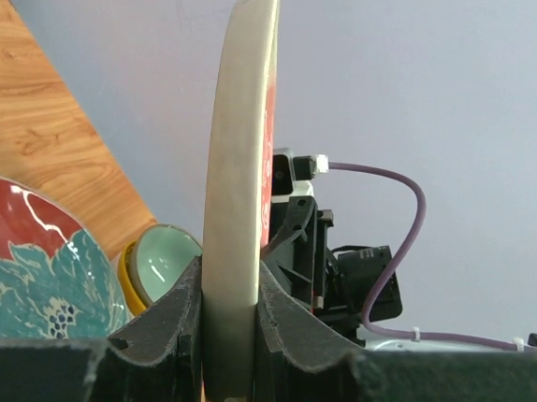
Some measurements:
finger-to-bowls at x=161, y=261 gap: 0.304 meters.
